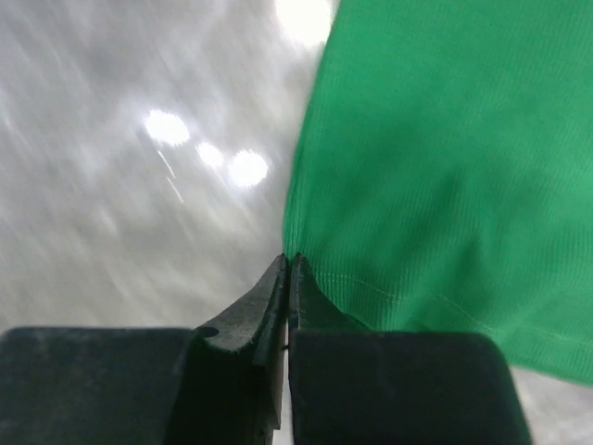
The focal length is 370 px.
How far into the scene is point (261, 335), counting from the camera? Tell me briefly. From the lens, point (261, 335) is about 7.4cm away.
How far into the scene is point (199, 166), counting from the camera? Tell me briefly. From the lens, point (199, 166) is about 14.4cm away.
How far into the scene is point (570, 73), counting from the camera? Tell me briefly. From the lens, point (570, 73) is about 11.9cm away.
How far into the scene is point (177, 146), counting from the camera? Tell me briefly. From the lens, point (177, 146) is about 14.3cm away.
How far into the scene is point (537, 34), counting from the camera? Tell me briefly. From the lens, point (537, 34) is about 11.8cm away.
